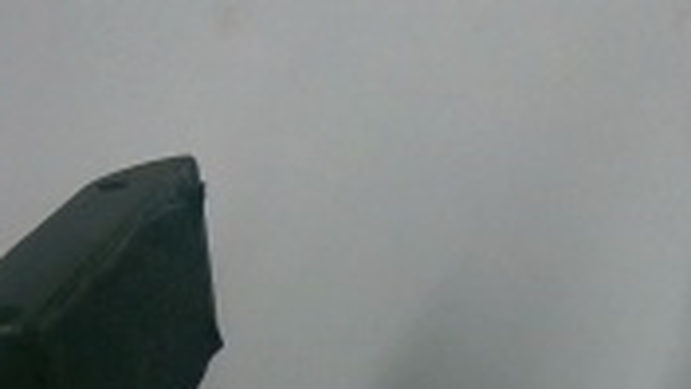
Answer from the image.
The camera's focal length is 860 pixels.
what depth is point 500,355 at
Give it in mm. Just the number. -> 124
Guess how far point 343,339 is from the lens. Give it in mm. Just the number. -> 130
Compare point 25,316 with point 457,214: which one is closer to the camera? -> point 25,316
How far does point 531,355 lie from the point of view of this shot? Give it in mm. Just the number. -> 123
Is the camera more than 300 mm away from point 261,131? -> No.
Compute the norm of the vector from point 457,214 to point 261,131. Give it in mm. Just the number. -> 40
